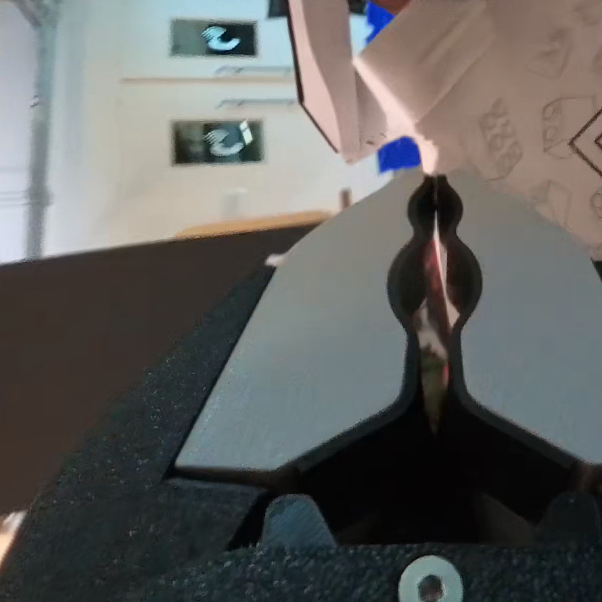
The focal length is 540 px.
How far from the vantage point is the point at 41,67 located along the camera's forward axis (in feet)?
16.464

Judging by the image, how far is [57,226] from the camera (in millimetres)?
5116

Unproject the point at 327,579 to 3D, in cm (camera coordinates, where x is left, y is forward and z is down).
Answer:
(-0.4, 5.7, 2.5)

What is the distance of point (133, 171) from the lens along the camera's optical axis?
516.1 centimetres

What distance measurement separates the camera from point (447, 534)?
0.439 metres

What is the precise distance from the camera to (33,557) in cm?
7.0

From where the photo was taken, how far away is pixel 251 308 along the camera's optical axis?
0.093m

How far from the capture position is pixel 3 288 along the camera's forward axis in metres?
0.770

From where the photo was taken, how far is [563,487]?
0.206ft

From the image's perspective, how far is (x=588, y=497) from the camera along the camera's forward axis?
0.193 feet
